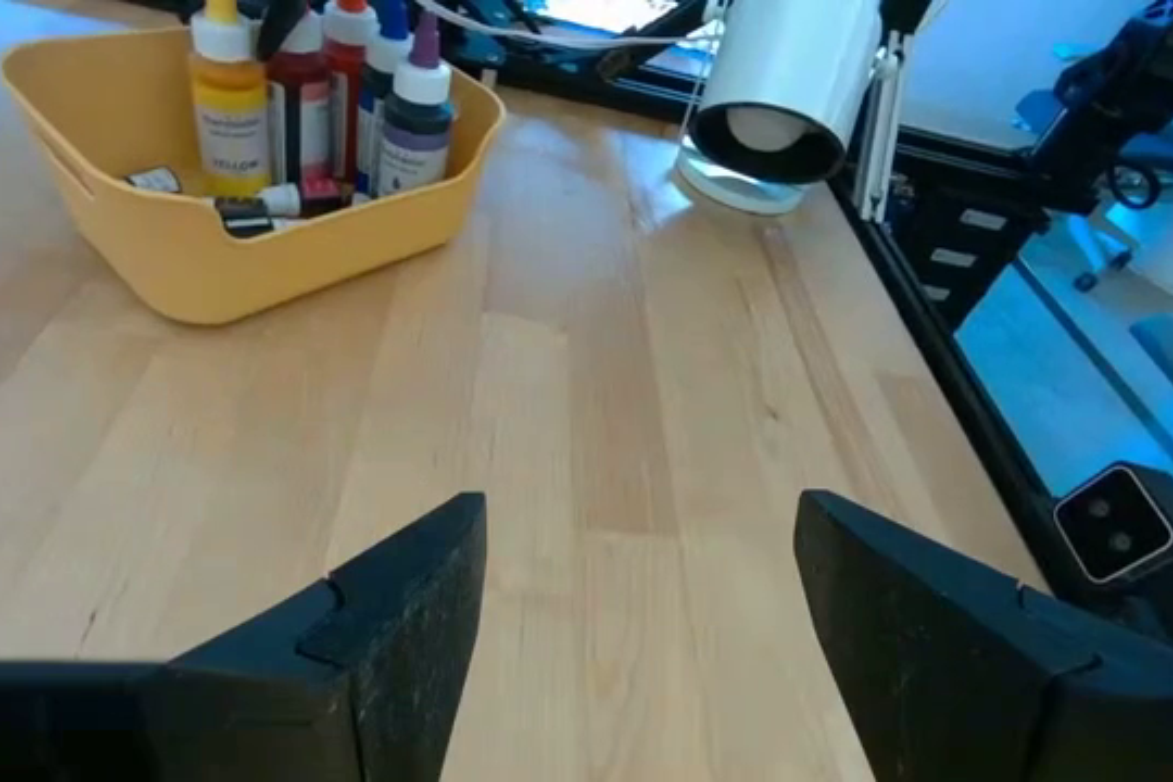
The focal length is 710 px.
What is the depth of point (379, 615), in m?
0.07
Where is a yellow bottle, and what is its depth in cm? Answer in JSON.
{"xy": [229, 94], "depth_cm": 33.3}
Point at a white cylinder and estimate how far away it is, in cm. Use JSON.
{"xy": [793, 66], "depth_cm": 43.3}
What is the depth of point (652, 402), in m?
0.35
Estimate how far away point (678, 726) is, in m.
0.24
